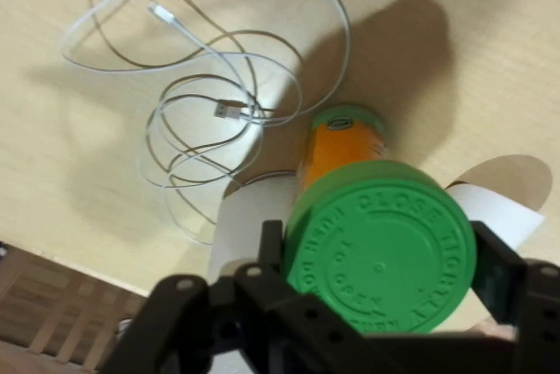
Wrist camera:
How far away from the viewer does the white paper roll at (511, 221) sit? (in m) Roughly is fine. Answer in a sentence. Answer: It's about 0.45 metres away.
